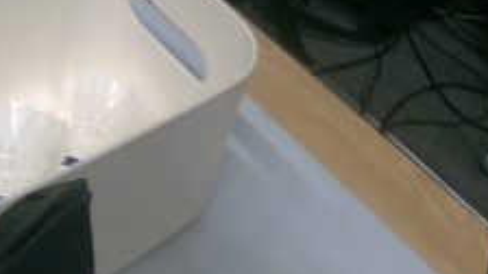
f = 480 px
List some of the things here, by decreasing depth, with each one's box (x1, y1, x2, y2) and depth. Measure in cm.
1. black cable: [359, 33, 403, 115]; 161.1 cm
2. white shuttlecock: [63, 74, 157, 165]; 32.6 cm

